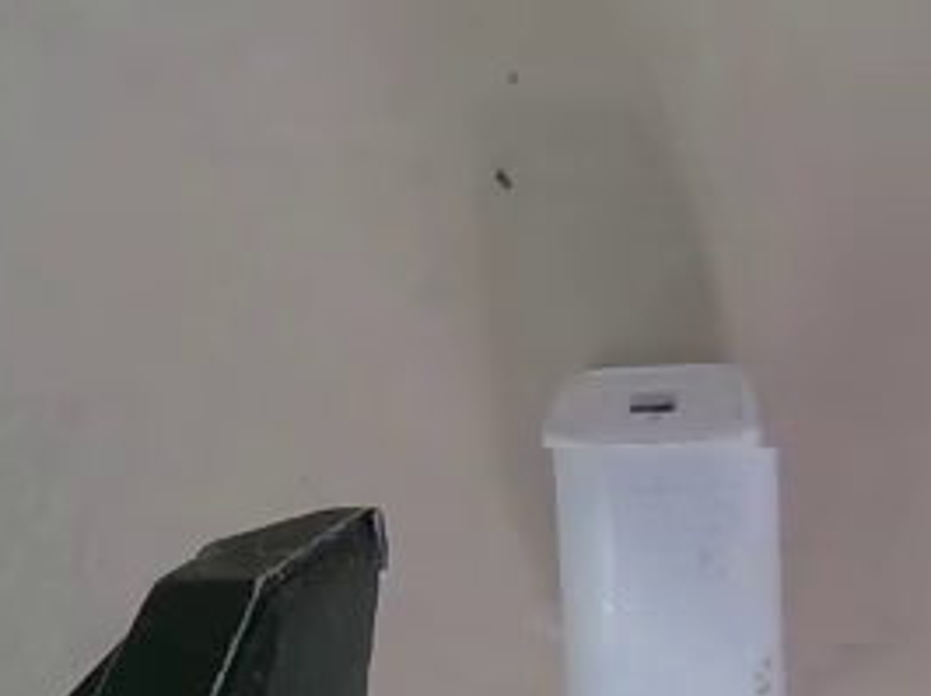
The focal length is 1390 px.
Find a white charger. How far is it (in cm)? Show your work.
Location: (673, 613)
Edge pixels: (565, 649), (781, 630)
Size in the image = sqrt((781 - 565)^2 + (649 - 630)^2) = 217 px
Actual size: about 2.3 cm
Depth = focal length * actual size / size in the image = 1390 * 2.3 / 217 = 14.7 cm
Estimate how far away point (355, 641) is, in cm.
9.5
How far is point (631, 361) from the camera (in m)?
0.17
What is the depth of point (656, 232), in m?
0.16
